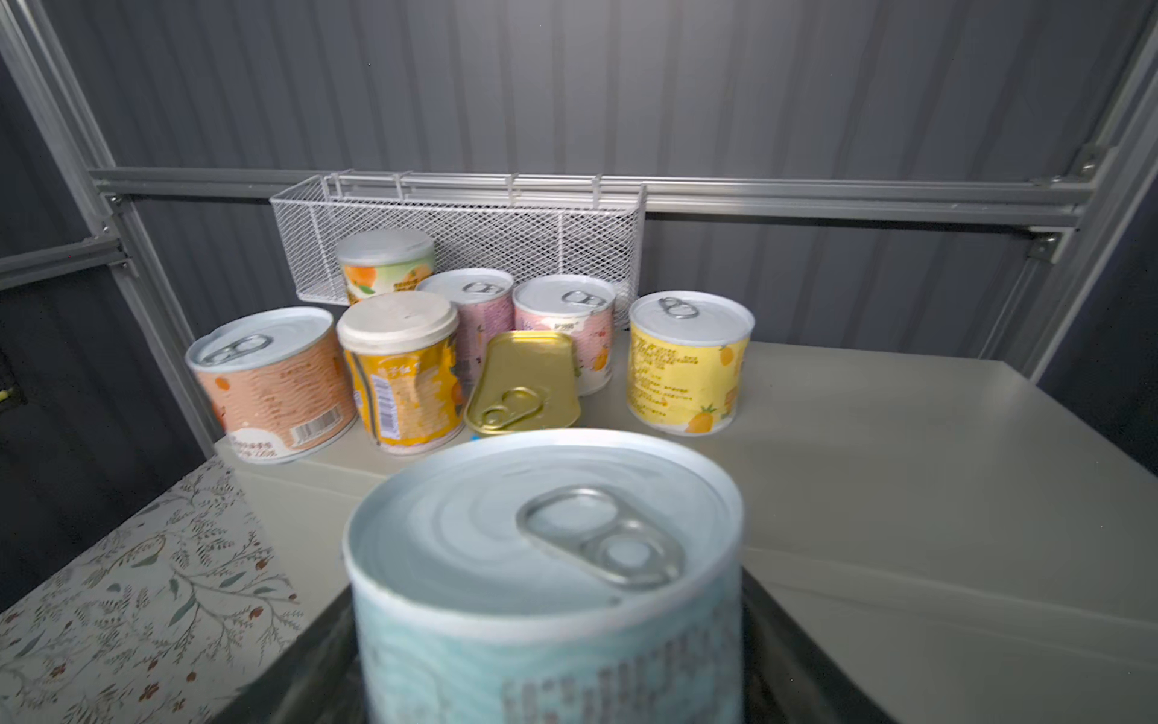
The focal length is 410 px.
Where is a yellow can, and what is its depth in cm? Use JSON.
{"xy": [689, 327], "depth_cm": 24.1}
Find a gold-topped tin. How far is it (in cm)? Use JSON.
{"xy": [525, 396], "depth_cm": 20.8}
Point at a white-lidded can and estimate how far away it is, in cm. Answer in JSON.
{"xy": [544, 554], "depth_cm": 7.1}
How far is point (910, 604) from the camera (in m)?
0.175
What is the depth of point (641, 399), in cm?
26.1
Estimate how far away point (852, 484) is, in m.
0.215
